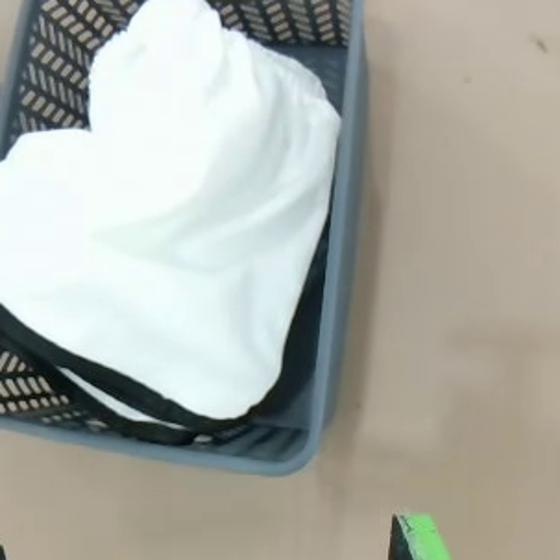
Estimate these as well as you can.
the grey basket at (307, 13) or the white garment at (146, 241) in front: The white garment.
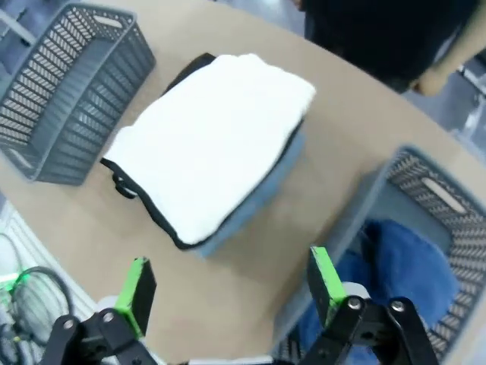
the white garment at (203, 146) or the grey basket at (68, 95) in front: The white garment.
